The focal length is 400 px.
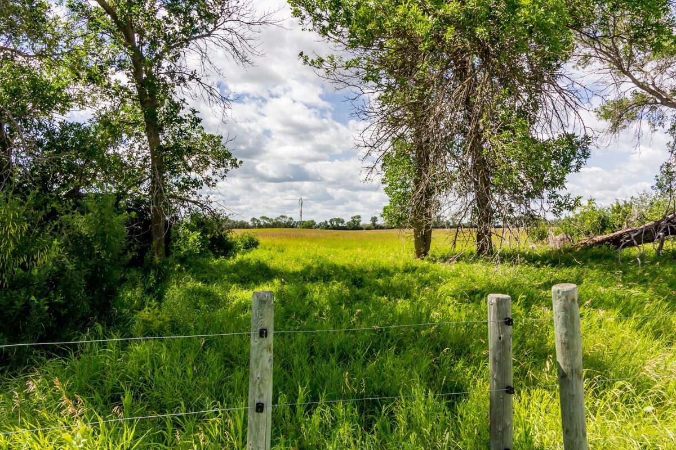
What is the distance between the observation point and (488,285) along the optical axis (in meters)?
7.70

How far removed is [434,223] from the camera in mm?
10523

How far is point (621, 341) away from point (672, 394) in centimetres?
113

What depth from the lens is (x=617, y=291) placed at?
7.38 meters

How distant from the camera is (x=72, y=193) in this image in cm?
1083

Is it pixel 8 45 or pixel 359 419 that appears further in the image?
pixel 8 45

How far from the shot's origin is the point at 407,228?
11.4m

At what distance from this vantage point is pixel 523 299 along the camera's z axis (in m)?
6.84

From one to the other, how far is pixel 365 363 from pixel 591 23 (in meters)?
11.7

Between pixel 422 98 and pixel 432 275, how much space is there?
4.82 m

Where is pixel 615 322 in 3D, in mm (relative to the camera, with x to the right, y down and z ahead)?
(4077, 1436, 5848)

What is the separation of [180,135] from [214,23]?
3591mm

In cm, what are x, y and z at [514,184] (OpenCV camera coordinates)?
(384, -88, 868)

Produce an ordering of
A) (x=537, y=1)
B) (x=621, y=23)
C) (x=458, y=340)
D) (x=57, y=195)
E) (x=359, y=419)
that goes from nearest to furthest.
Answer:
(x=359, y=419) → (x=458, y=340) → (x=537, y=1) → (x=57, y=195) → (x=621, y=23)

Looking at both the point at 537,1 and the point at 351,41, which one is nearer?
the point at 537,1

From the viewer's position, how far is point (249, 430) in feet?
9.32

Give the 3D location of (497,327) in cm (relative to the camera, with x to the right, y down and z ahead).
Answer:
(120, 78, 301)

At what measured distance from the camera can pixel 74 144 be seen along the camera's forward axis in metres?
9.77

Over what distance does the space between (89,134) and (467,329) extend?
10.2 m

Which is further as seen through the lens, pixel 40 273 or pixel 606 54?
pixel 606 54

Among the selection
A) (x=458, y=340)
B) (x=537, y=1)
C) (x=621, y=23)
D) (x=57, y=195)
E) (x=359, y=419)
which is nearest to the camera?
(x=359, y=419)

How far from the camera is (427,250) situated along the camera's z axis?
1273 centimetres

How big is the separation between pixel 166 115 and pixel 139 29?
284 centimetres
